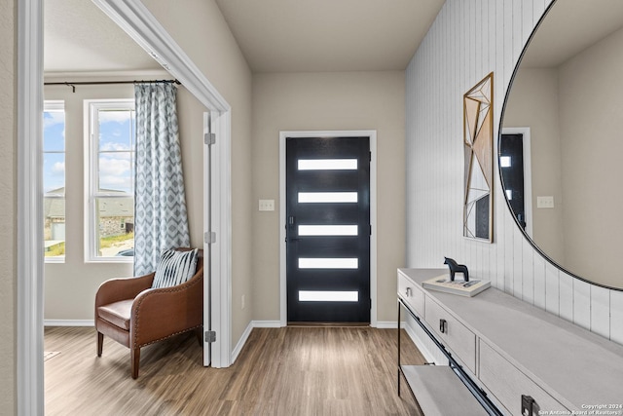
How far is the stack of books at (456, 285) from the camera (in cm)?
164.2
